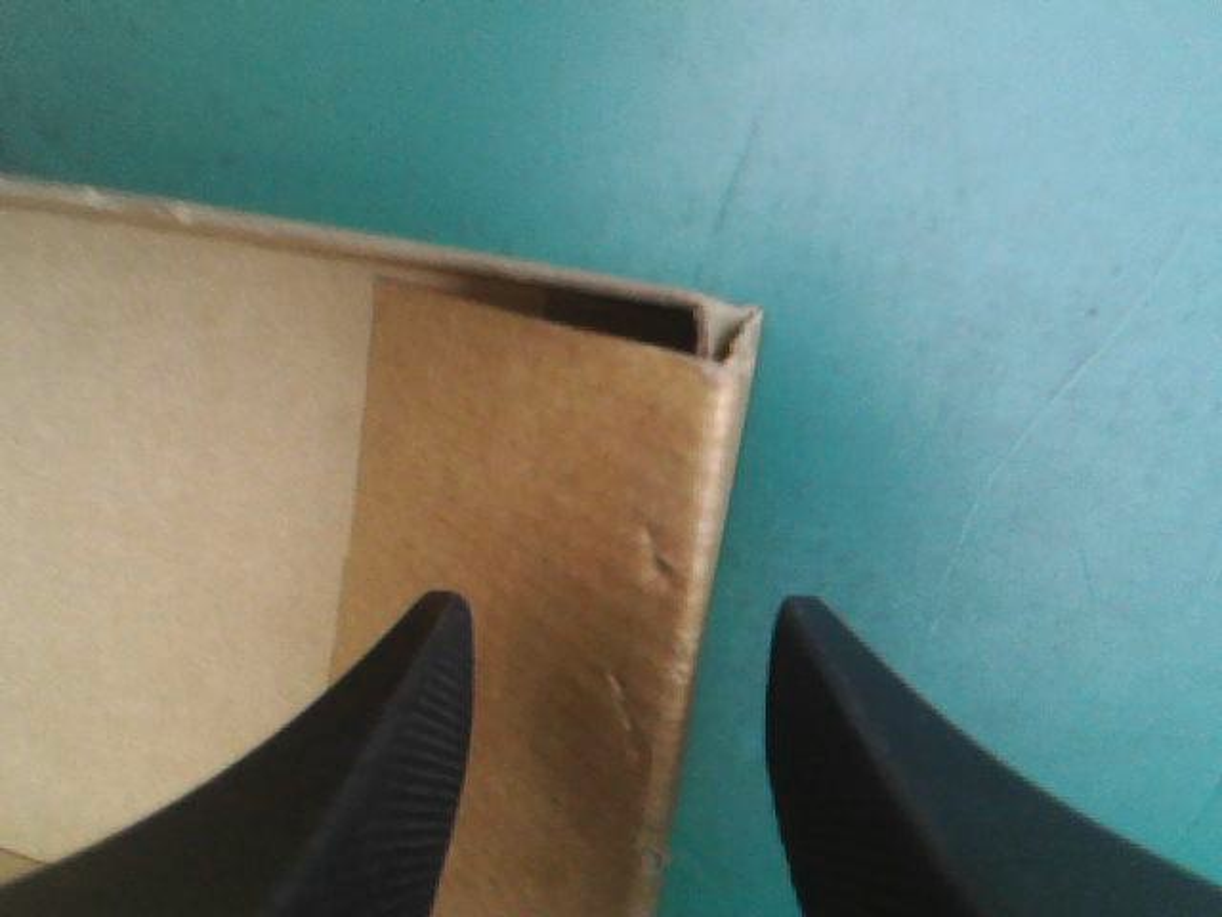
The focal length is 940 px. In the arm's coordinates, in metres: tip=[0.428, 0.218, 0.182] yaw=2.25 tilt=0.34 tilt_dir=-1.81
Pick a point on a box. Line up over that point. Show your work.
Box: at (281, 428)
Where the gripper would land: (699, 517)
Gap right in the image ~ -0.101 m
Gap up in the image ~ 0.016 m
Image right, in the arm's axes = (cos(yaw), sin(yaw)) = (cos(2.25), sin(2.25)) = (-0.628, 0.778)
Image up, in the arm's axes = (-sin(yaw), cos(yaw)) = (-0.778, -0.628)
Move = gap right * image right + gap up * image up = -0.101 * (-0.628, 0.778) + 0.016 * (-0.778, -0.628) = (0.051, -0.089) m
Goal = tip + move = (0.428, 0.218) + (0.051, -0.089) = (0.479, 0.129) m
Length of the move = sqrt(0.051**2 + (-0.089)**2) = 0.103 m
Already lined up (within 0.02 m)? 0.103 >= 0.02, so no
